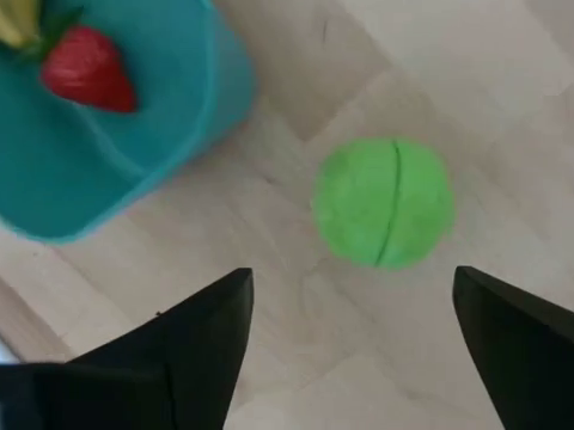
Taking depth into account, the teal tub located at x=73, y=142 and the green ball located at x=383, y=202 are 14.0 cm apart.
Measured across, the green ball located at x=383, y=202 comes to 4.9 cm.
